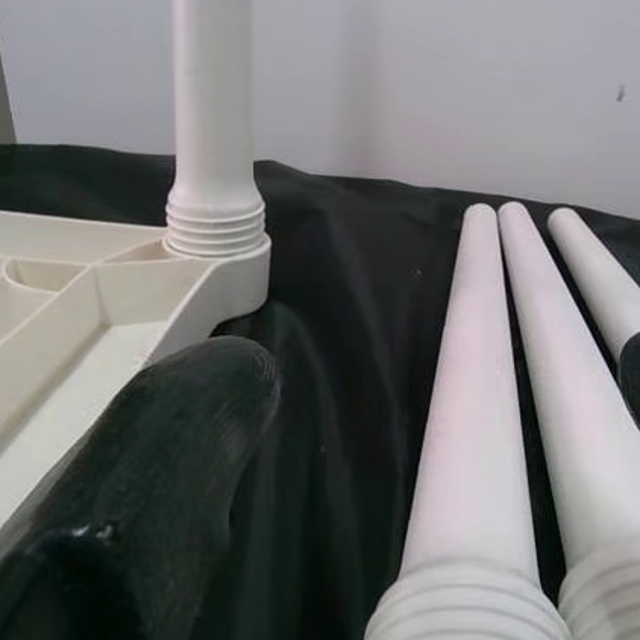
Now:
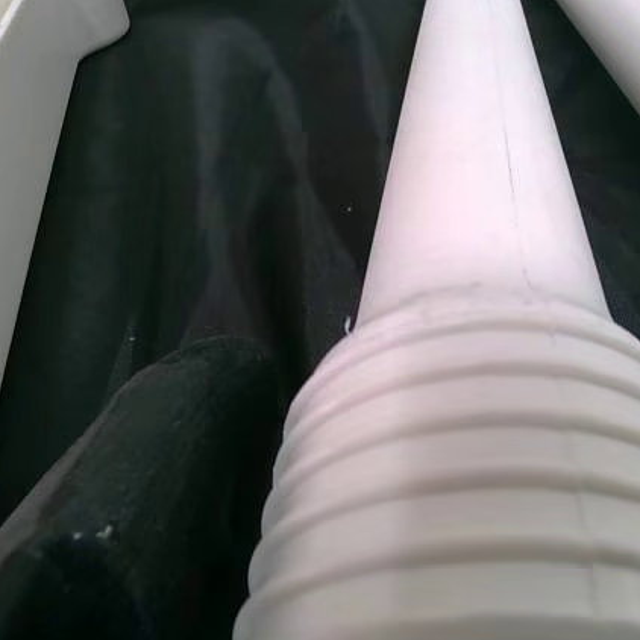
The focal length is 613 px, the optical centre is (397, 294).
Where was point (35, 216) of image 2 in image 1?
hidden
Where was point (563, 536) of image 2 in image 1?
out of view
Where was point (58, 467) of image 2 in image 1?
on the gripper
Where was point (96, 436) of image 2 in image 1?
on the gripper
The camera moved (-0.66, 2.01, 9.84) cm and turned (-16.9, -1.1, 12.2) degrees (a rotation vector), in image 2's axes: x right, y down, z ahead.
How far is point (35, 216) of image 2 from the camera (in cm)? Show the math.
Same point in image 1: hidden, so can't triangulate
Depth by eye ≈ 14.3 cm
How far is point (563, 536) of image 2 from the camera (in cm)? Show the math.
Same point in image 1: out of view, so can't triangulate
Depth by eye ≈ 5.5 cm
